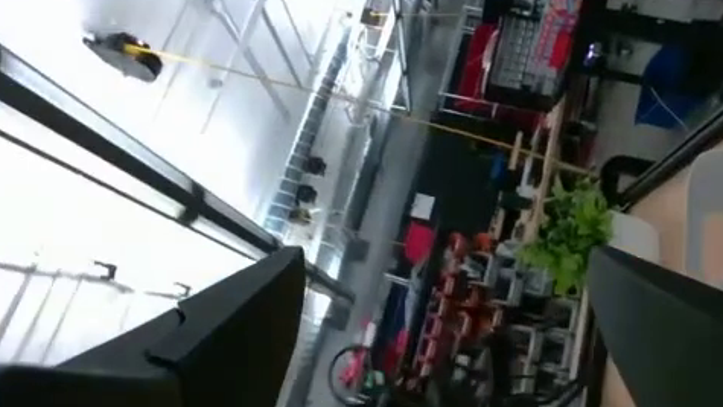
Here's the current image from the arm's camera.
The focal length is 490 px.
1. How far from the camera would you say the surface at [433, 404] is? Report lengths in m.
Roughly 0.603 meters.
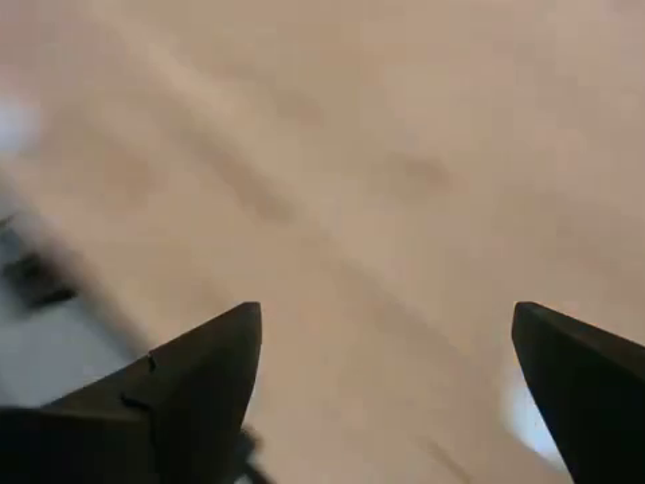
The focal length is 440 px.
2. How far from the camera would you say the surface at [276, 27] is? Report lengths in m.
Roughly 0.282 meters.
